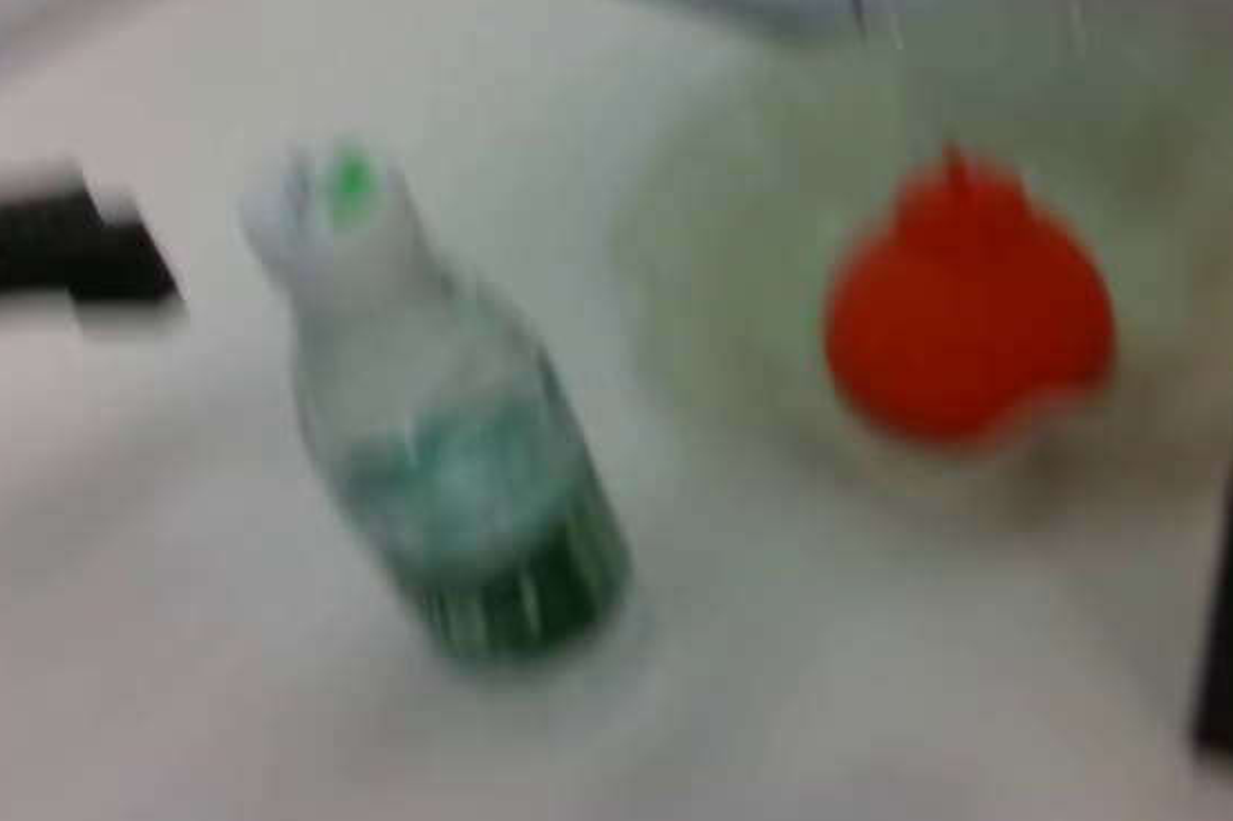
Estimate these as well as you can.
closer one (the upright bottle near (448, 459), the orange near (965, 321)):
upright bottle
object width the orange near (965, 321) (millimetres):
81
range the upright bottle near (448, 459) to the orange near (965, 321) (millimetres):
158
